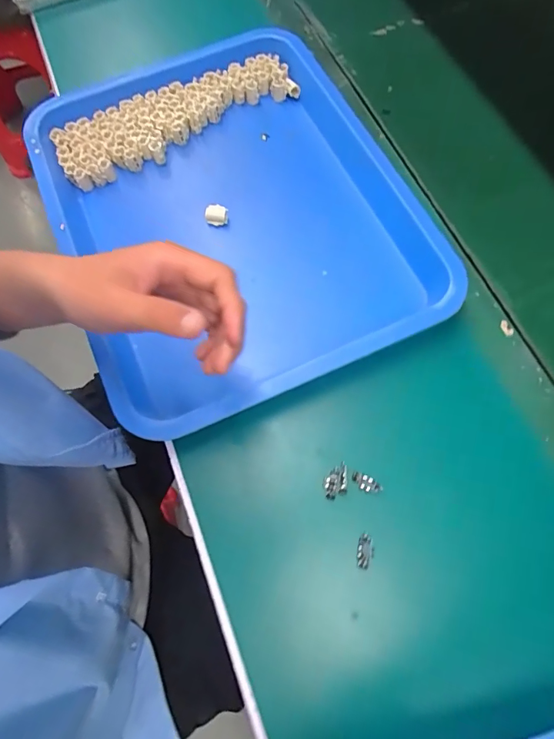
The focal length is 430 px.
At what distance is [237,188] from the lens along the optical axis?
21.20 inches

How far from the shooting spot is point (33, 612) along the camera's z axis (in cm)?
24.6

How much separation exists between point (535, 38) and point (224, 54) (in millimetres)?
469

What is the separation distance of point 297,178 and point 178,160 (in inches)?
5.54

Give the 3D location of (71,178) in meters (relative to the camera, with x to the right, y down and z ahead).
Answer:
(-0.234, -0.217, 0.493)

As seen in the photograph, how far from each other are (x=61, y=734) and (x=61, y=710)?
0.038 ft

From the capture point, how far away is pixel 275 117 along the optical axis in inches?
21.27

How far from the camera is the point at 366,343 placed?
14.83 inches

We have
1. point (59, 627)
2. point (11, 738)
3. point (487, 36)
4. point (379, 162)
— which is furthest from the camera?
point (487, 36)

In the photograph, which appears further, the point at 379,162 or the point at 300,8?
the point at 300,8

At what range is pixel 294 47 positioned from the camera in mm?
524

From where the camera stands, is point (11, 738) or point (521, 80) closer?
point (11, 738)

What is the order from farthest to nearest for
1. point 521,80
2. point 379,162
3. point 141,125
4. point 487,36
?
1. point 521,80
2. point 487,36
3. point 141,125
4. point 379,162

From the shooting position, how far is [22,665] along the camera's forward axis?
230 millimetres

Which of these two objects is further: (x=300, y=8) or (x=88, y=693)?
(x=300, y=8)

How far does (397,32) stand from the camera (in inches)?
23.66

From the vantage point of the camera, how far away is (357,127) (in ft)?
1.585

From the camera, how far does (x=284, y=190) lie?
0.530 metres

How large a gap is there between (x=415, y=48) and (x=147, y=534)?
71.8cm

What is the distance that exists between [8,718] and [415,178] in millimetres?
568

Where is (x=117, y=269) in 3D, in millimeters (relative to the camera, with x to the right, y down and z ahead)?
(-100, -62, 271)

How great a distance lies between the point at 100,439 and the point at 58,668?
16.9 cm

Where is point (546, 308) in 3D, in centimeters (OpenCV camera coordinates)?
(28.0, -6.3, 45.0)
